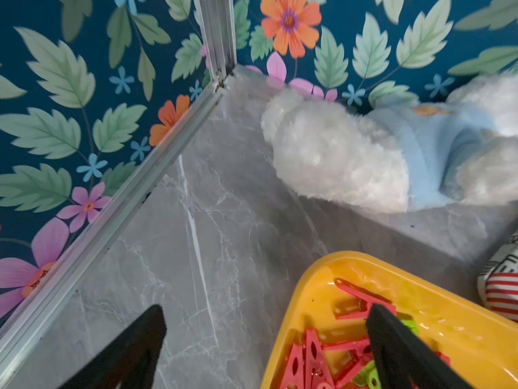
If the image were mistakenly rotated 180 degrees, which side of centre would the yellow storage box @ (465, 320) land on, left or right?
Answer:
left
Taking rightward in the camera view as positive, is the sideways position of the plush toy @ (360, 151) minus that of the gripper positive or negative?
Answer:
positive
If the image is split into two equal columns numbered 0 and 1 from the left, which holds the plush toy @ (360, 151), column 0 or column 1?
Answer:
column 1
